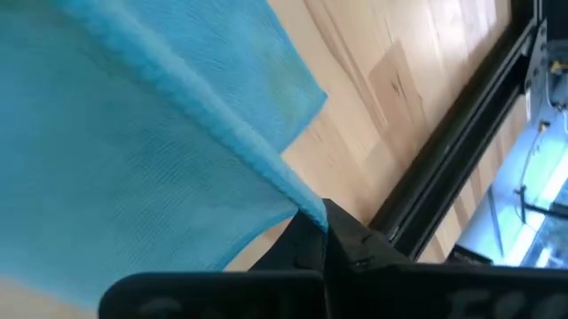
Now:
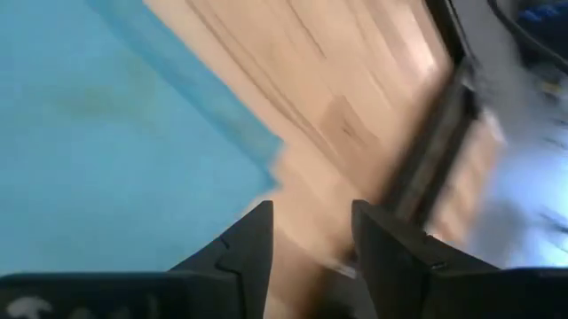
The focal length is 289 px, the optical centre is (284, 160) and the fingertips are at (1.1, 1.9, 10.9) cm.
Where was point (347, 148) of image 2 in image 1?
[392, 106]
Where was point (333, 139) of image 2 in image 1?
[379, 94]
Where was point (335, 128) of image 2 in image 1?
[385, 81]
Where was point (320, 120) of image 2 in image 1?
[372, 69]
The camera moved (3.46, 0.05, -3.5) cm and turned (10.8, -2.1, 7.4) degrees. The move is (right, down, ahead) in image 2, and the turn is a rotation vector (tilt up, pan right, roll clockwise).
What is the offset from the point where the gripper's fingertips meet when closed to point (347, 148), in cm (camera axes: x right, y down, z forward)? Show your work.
In image 1: (392, 106)
Lens distortion: small
With the camera's turn undone = (392, 106) rotated by (-10.8, 2.1, -7.4) degrees = (397, 147)
Shift in x = 397 - 347 = 50 px
Pixels from centre = 397 - 284 = 113 px
Depth = (focal length * move right - pixels from centre * move ahead) / shift = (289 * 3.46 - 113 * (-3.5)) / 50 = (999.94 - (-395.5)) / 50 = 1395.44 / 50 = 27.9 cm
Right of the camera = (x - centre x) * depth / focal length = (347 - 284) * 27.9 / 289 = 6.1 cm
Down from the camera = (y - centre y) * depth / focal length = (148 - 160) * 27.9 / 289 = -1.2 cm
From the fingertips = (right, down, depth) - fingertips = (6.1, -1.2, 27.9) - (1.1, 1.9, 10.9) = (5.0, -3.1, 17.0) cm
Would closing now pinch that exact spot? no
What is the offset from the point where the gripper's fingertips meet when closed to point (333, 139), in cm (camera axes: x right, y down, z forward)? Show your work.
In image 1: (379, 94)
Lens distortion: small
With the camera's turn undone = (379, 94) rotated by (-10.8, 2.1, -7.4) degrees = (382, 137)
Shift in x = 382 - 333 = 49 px
Pixels from centre = 382 - 284 = 98 px
Depth = (focal length * move right - pixels from centre * move ahead) / shift = (289 * 3.46 - 98 * (-3.5)) / 49 = (999.94 - (-343)) / 49 = 1342.94 / 49 = 27.4 cm
Right of the camera = (x - centre x) * depth / focal length = (333 - 284) * 27.4 / 289 = 4.6 cm
Down from the camera = (y - centre y) * depth / focal length = (139 - 160) * 27.4 / 289 = -2.0 cm
From the fingertips = (right, down, depth) - fingertips = (4.6, -2.0, 27.4) - (1.1, 1.9, 10.9) = (3.5, -3.9, 16.5) cm
Would closing now pinch that exact spot? no
